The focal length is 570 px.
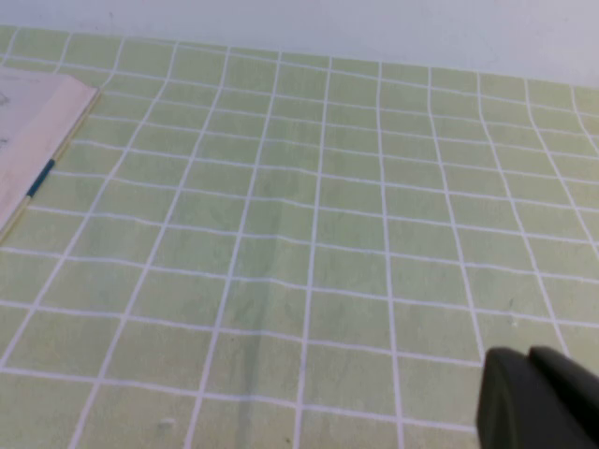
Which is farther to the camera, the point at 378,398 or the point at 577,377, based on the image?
the point at 378,398

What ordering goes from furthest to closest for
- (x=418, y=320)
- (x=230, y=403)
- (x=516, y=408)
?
1. (x=418, y=320)
2. (x=230, y=403)
3. (x=516, y=408)

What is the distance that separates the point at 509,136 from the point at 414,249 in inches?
7.56

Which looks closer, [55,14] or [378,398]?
[378,398]

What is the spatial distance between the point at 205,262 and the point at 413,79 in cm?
31.1

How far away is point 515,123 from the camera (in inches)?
20.15

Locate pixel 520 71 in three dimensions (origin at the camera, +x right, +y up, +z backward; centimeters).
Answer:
(21.9, 16.3, -56.2)

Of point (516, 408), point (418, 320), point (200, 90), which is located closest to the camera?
point (516, 408)

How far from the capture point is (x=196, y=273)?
330 mm

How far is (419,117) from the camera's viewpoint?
50.5cm

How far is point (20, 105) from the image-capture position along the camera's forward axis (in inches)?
16.61

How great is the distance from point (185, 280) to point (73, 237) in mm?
76

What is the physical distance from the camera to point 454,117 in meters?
0.510

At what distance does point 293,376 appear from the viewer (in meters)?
0.283

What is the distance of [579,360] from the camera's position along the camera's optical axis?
0.311 metres

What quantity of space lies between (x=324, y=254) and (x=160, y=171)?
0.137 m

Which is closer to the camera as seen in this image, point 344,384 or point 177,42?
point 344,384

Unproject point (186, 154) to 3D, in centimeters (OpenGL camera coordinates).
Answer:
(-8.3, 6.1, -42.3)

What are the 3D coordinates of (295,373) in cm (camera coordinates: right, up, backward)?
(-0.1, -6.9, -28.5)

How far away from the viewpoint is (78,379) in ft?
0.886

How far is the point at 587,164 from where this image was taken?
1.544 feet

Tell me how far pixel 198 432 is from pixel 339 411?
6.6 centimetres

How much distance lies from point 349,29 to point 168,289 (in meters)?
0.341
